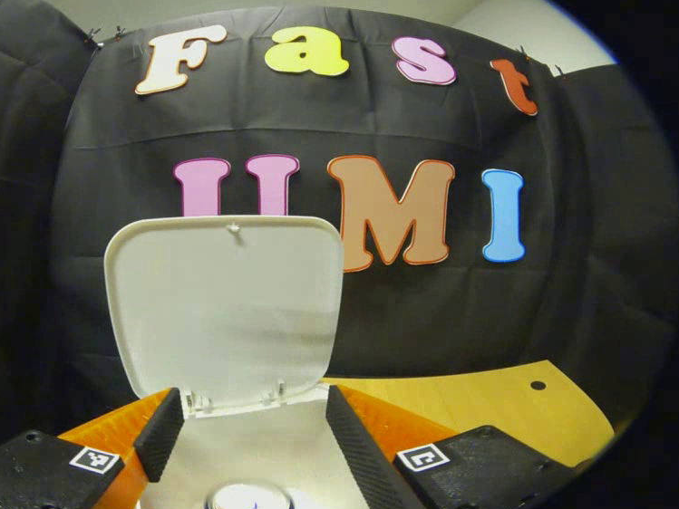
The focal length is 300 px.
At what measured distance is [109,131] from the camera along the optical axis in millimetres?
528

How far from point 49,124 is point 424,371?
1.367m

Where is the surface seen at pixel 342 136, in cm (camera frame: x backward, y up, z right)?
(-63.4, 31.6, 2.2)

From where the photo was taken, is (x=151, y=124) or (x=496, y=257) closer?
(x=151, y=124)

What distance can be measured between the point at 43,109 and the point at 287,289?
85.8 cm

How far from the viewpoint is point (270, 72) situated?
1.927 ft

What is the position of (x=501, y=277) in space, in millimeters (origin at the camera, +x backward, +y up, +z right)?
(-746, -72, 485)

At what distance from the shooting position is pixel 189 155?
0.581 meters

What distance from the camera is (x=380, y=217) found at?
668 millimetres

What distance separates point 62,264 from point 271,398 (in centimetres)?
81.5

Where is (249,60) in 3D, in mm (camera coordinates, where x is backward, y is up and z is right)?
(-574, 594, -190)

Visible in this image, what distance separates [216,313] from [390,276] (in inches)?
21.94

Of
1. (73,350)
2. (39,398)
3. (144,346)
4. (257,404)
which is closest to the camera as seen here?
(144,346)

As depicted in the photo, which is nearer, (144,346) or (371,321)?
(144,346)

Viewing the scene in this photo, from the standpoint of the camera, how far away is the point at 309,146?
0.624 m

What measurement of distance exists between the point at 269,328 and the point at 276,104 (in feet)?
2.044

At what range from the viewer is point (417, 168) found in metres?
0.669

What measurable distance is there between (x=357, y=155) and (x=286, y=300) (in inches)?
20.91

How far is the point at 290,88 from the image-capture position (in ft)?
1.972

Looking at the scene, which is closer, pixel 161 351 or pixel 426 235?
pixel 161 351

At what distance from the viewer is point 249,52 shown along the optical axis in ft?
1.874

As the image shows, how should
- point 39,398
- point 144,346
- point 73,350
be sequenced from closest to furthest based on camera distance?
point 144,346 < point 39,398 < point 73,350

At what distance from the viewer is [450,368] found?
2.584 feet
